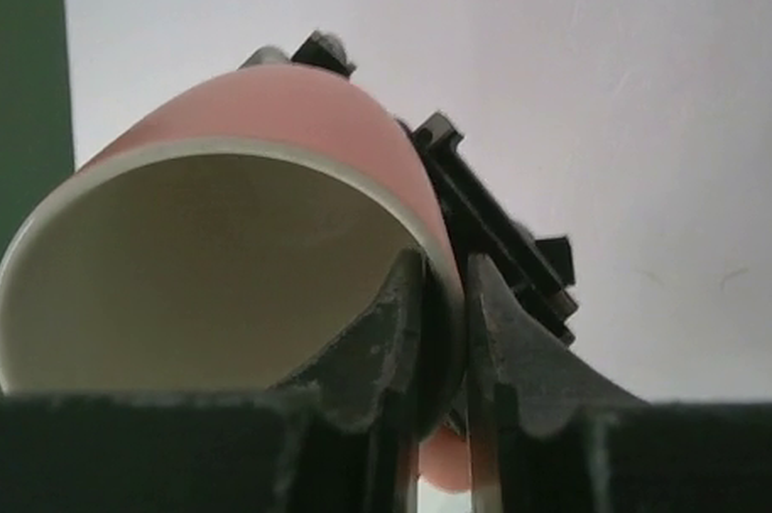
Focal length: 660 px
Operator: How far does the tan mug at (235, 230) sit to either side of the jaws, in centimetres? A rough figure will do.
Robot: Left 6 cm
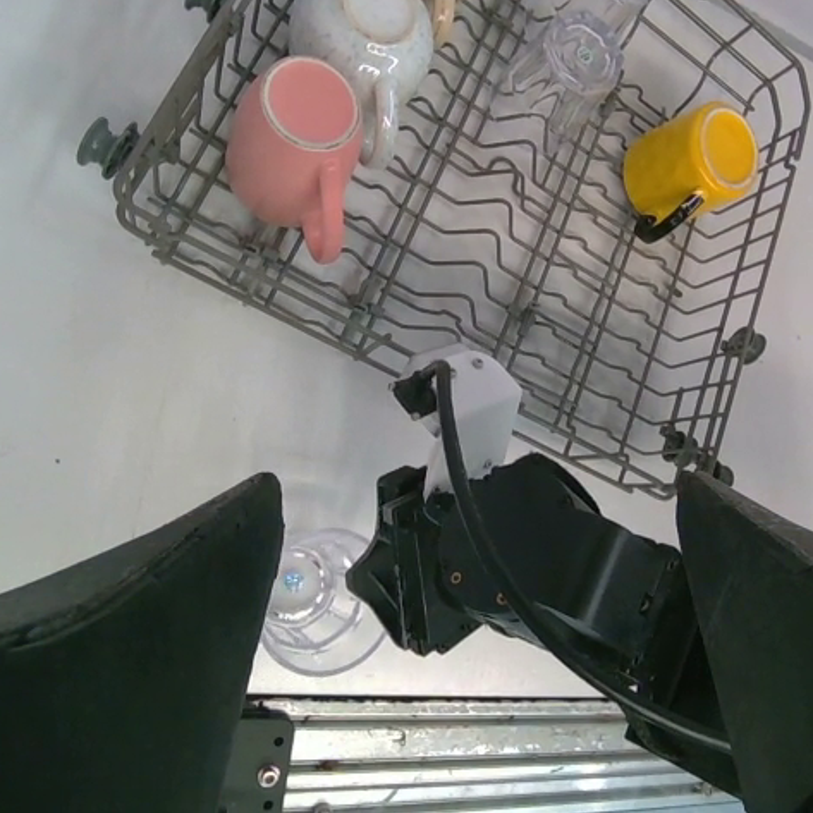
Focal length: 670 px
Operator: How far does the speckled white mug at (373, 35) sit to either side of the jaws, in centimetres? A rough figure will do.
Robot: Left 7 cm
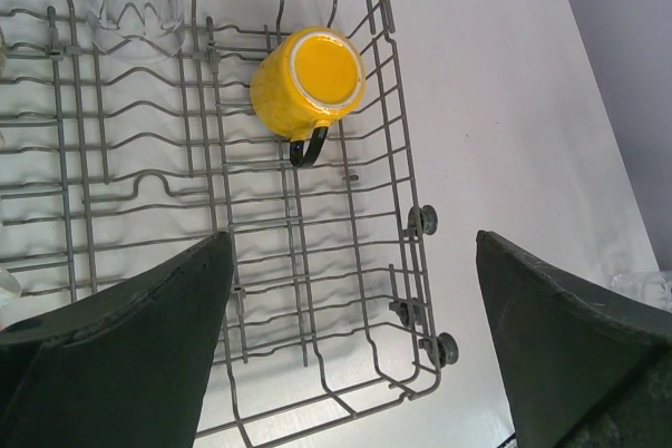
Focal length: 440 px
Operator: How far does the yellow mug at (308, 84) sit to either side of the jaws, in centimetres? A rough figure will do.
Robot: Left 4 cm
